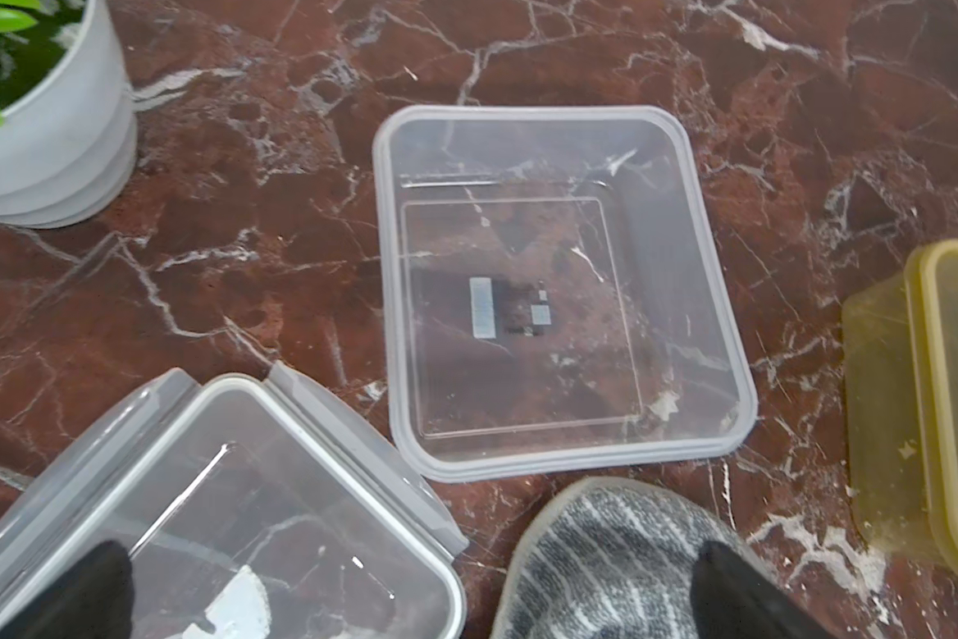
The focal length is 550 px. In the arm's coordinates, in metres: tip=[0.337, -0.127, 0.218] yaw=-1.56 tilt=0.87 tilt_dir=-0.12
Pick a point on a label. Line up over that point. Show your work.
Label: at (482, 311)
Spot straight below the gripper: (354, 528)
Offset right in the image ≈ 0.071 m
Offset up in the image ≈ 0.111 m
Image right, in the arm's axes = (cos(yaw), sin(yaw)) = (cos(-1.56), sin(-1.56)) = (0.011, -1.000)
Image up, in the arm's axes = (-sin(yaw), cos(yaw)) = (1.000, 0.011)
Move = offset right × image right + offset up × image up = 0.071 × (0.011, -1.000) + 0.111 × (1.000, 0.011) = (0.112, -0.070) m
New position = tip + move = (0.337, -0.127) + (0.112, -0.070) = (0.449, -0.197) m
Length of the move = √(0.112² + (-0.070)²) = 0.132 m
Lined up to begin with (within 0.02 m)? 0.132 ≥ 0.02, so no
